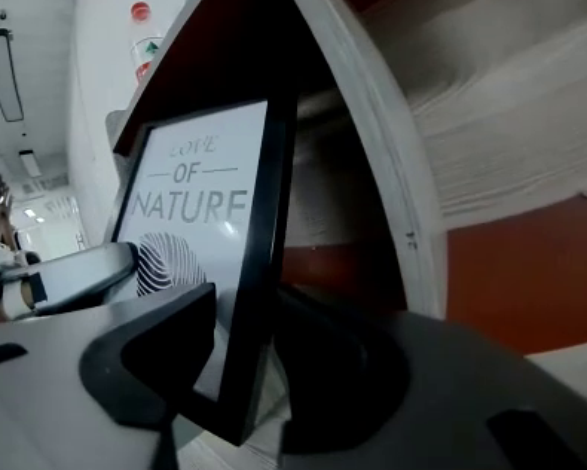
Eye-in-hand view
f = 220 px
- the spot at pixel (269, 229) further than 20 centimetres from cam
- Nope.
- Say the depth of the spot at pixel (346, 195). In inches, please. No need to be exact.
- 9 inches.
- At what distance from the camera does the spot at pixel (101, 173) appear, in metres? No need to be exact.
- 0.81 metres.
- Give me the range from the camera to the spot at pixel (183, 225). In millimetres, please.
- 126 millimetres.
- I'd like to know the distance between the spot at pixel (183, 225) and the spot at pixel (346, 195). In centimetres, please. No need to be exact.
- 16 centimetres.
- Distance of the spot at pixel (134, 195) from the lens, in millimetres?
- 142 millimetres.
